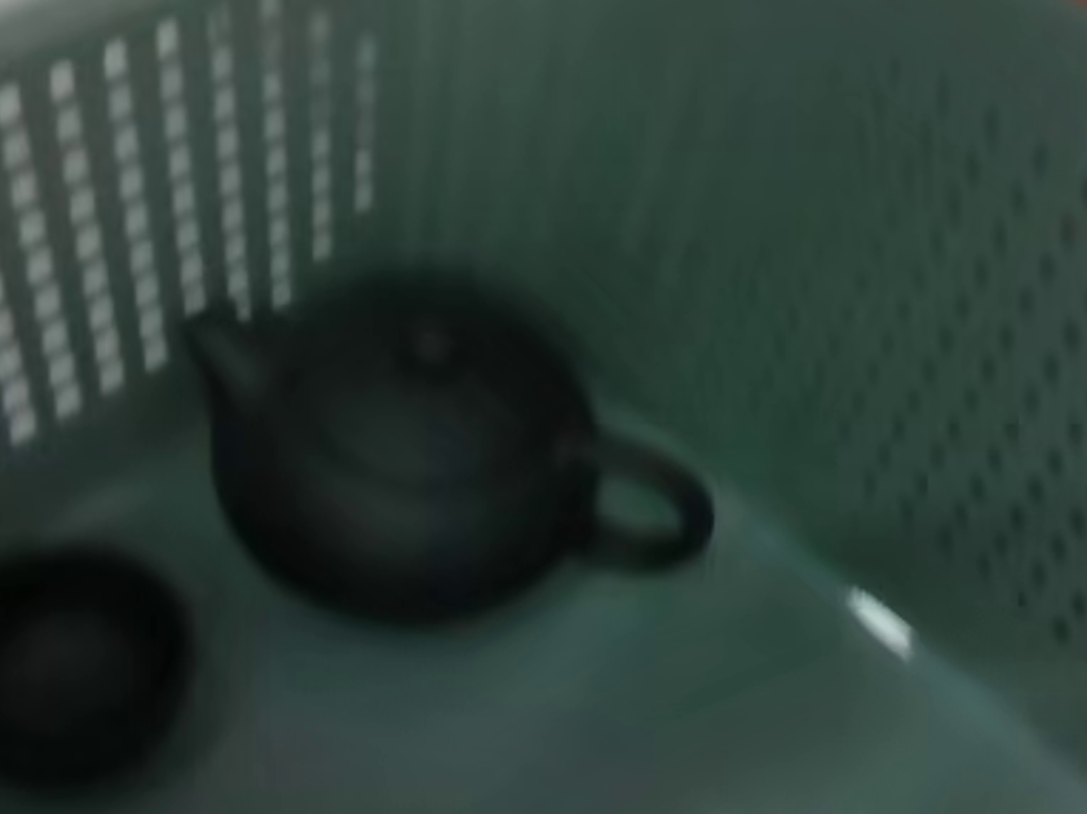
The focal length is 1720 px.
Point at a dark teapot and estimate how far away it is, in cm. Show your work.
Location: (411, 451)
Edges: (418, 278), (487, 607)
Apparent size = √((487 - 418)² + (607 - 278)²) = 336 px
Real size ≈ 7.0 cm
Distance from the camera = focal length · real size / apparent size = 1720 · 7.0 / 336 = 35.8 cm
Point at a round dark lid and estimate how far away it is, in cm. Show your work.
Location: (422, 379)
Edges: (288, 382), (576, 382)
Apparent size = 576 - 288 = 288 px
Real size ≈ 6.0 cm
Distance from the camera = focal length · real size / apparent size = 1720 · 6.0 / 288 = 35.8 cm
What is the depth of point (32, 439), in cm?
34.9
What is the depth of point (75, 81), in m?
0.30
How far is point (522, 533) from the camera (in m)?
0.35
